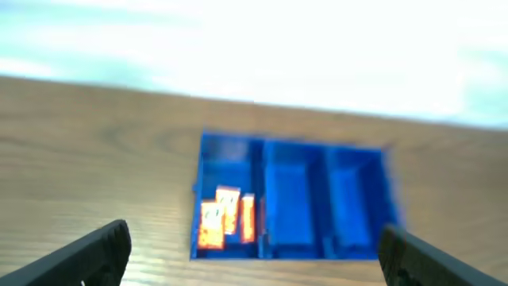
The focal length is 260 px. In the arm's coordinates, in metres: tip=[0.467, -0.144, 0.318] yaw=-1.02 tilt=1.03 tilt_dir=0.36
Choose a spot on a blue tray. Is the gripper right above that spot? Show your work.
Blue tray: pixel (318, 183)
Spot straight below the gripper: (192, 277)
Error right in the picture ~ 0.179 m
Error up in the picture ~ 0.147 m
Picture right, in the arm's axes = (cos(yaw), sin(yaw)) = (cos(-1.02), sin(-1.02)) = (0.523, -0.852)
Picture up, in the arm's axes = (-sin(yaw), cos(yaw)) = (0.852, 0.523)
Move = error right * picture right + error up * picture up = 0.179 * (0.523, -0.852) + 0.147 * (0.852, 0.523) = (0.219, -0.076) m
New position = tip + move = (0.467, -0.144) + (0.219, -0.076) = (0.686, -0.220) m
Distance to move = sqrt(0.219**2 + (-0.076)**2) = 0.232 m
Lined up (within 0.02 m)? 0.232 >= 0.02, so no
